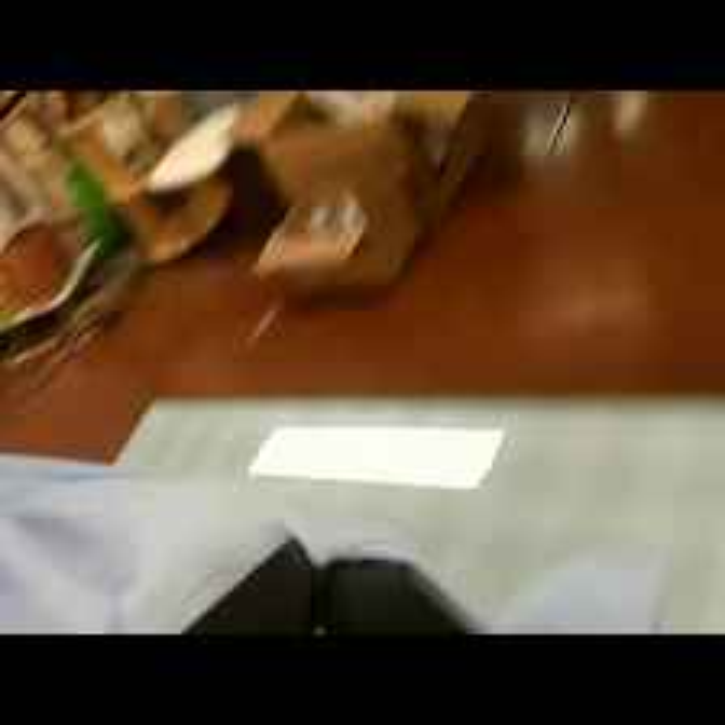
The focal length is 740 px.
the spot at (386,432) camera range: 33 inches
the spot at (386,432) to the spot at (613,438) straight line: 10 inches
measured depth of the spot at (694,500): 24 inches
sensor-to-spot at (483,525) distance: 27 inches
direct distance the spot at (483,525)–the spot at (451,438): 5 inches
